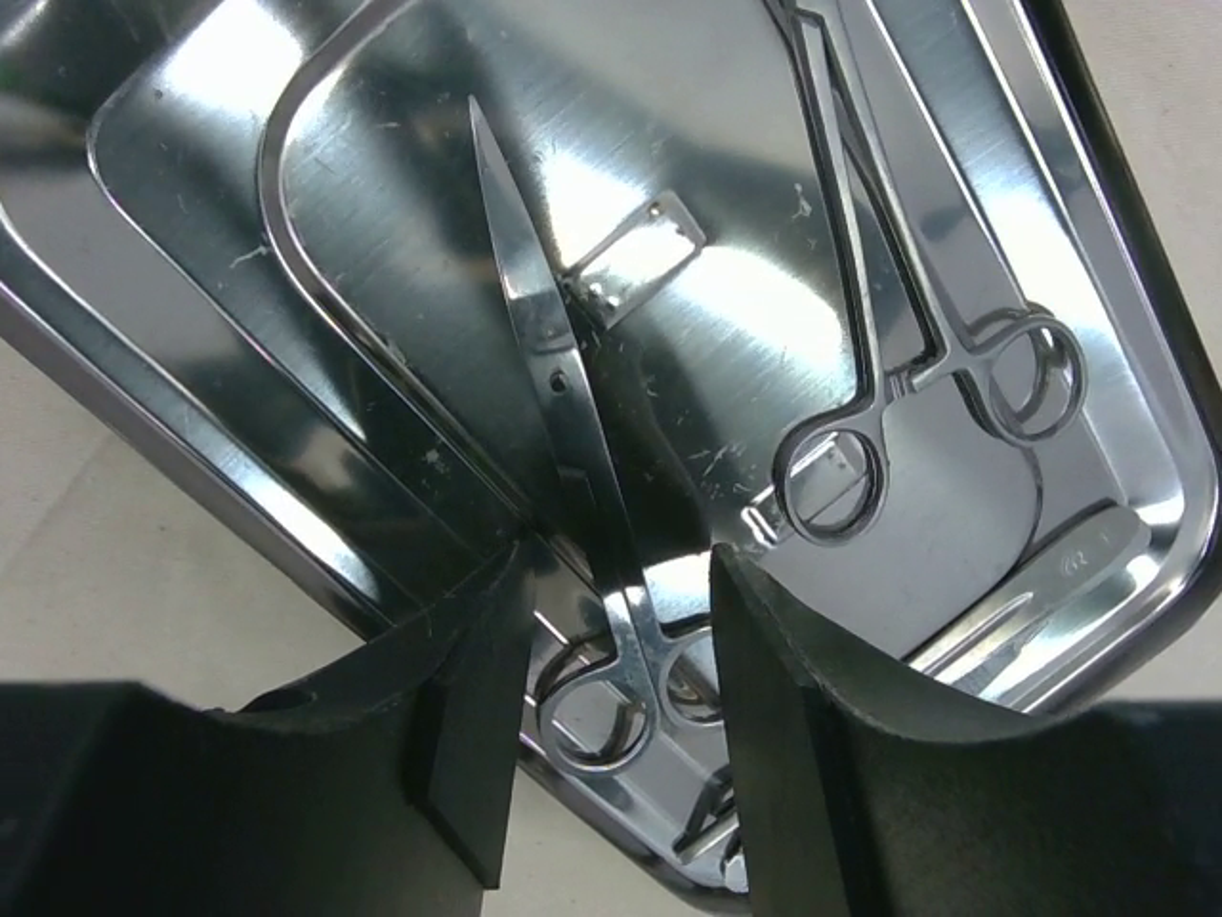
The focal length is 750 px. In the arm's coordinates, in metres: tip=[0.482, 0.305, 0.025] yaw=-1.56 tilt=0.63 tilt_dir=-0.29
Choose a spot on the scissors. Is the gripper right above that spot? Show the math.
Scissors: pixel (846, 438)
Where the gripper would land: (617, 558)
Offset right in the picture ≈ 0.048 m
Offset up in the picture ≈ 0.022 m
Picture right, in the arm's axes = (cos(yaw), sin(yaw)) = (cos(-1.56), sin(-1.56)) = (0.011, -1.000)
Picture up, in the arm's axes = (-sin(yaw), cos(yaw)) = (1.000, 0.011)
Move = offset right * picture right + offset up * picture up = 0.048 * (0.011, -1.000) + 0.022 * (1.000, 0.011) = (0.023, -0.048) m
Target = tip + move = (0.482, 0.305) + (0.023, -0.048) = (0.505, 0.257) m
Length of the move = sqrt(0.023^2 + (-0.048)^2) = 0.053 m
Lined up (within 0.02 m)? 0.053 >= 0.02, so no
